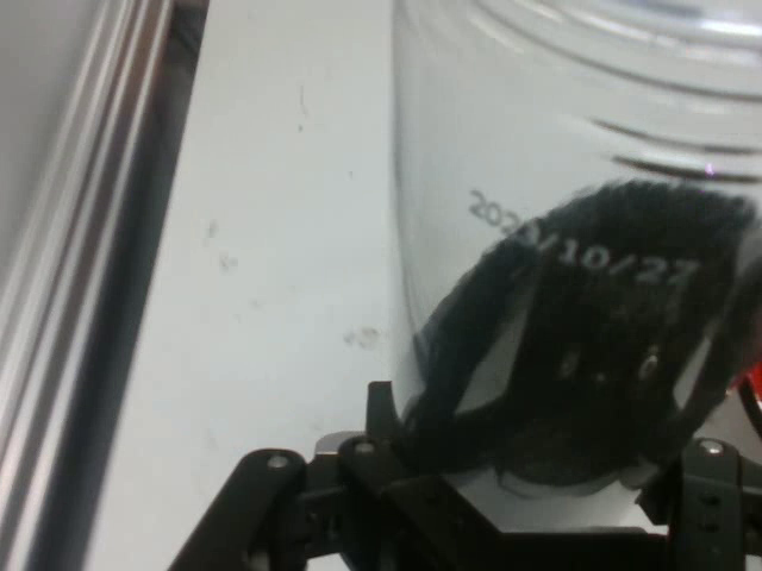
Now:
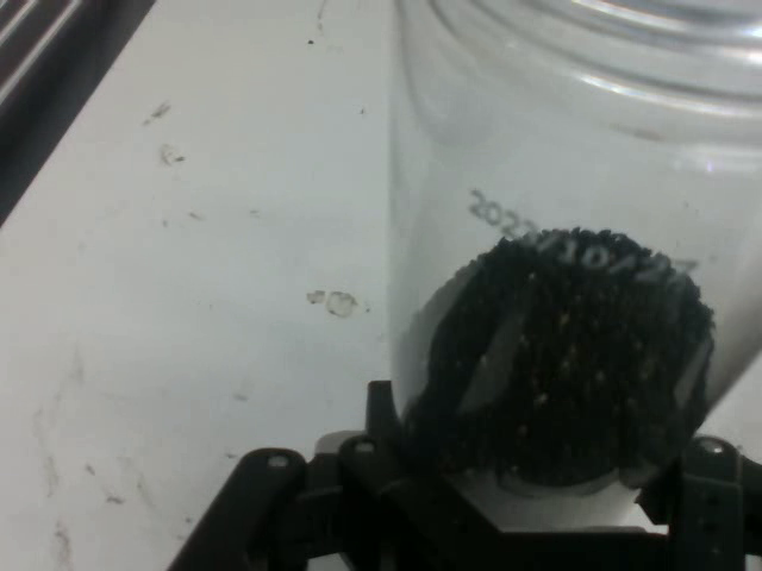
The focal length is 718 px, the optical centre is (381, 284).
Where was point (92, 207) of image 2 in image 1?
[187, 321]
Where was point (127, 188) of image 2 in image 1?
[206, 298]
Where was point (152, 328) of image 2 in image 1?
[250, 398]
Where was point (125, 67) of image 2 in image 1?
[176, 200]
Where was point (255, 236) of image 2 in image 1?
[298, 305]
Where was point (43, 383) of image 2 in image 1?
[195, 459]
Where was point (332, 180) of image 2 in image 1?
[341, 240]
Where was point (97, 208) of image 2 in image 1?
[190, 321]
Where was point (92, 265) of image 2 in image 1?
[200, 365]
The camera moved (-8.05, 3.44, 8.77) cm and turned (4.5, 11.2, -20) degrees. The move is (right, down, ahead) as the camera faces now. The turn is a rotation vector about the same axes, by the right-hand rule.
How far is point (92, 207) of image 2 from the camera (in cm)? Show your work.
Match in image 1: (187, 321)
Lens distortion: small
Corrected for the turn = (187, 321) rotated by (-4.5, -11.2, 20) degrees = (16, 282)
Disparity in x = 16 - 92 = -76 px
Pixels from centre = 16 - 381 = -365 px
Depth = (focal length * move right - pixels from centre * move ahead) / disparity = (718 * (-8.05) - (-365) * 8.77) / (-76) = (-5779.9 - (-3201.05)) / (-76) = -2578.85 / (-76) = 33.9 cm
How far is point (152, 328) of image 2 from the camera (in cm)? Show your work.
Match in image 1: (250, 398)
Lens distortion: small
Corrected for the turn = (250, 398) rotated by (-4.5, -11.2, 20) degrees = (53, 383)
Disparity in x = 53 - 152 = -99 px
Pixels from centre = 53 - 381 = -328 px
Depth = (focal length * move right - pixels from centre * move ahead) / disparity = (718 * (-8.05) - (-328) * 8.77) / (-99) = (-5779.9 - (-2876.56)) / (-99) = -2903.34 / (-99) = 29.3 cm
